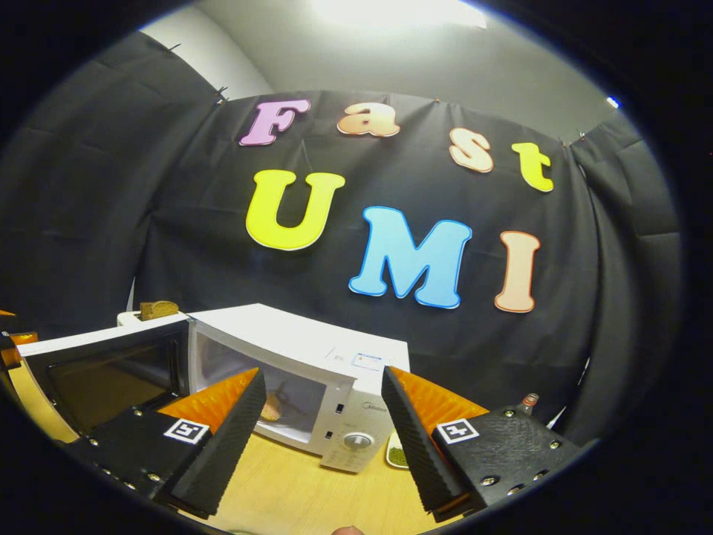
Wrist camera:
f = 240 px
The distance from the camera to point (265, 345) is 12.6 inches.
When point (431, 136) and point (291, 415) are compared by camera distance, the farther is point (431, 136).
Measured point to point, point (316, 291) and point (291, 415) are 16.8 inches apart.
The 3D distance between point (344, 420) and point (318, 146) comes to 35.3 inches.
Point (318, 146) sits 29.8 inches from the camera.
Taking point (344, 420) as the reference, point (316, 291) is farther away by 18.0 inches.
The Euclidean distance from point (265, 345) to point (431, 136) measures 35.1 inches.
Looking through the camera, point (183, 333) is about 12.6 inches away.
